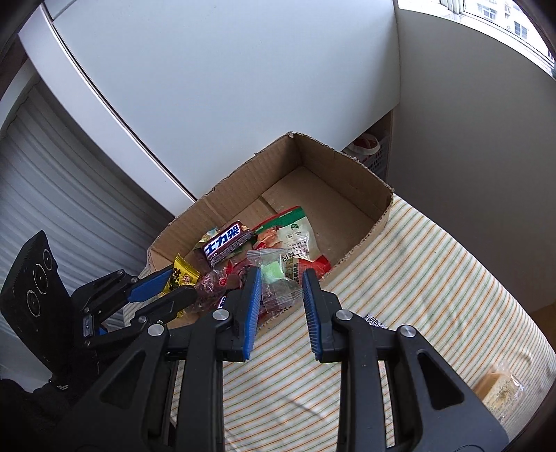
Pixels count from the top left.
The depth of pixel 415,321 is 17 centimeters.
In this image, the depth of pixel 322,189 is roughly 28 centimeters.
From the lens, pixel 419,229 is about 21 centimeters away.
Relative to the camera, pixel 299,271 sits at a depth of 20 centimeters.
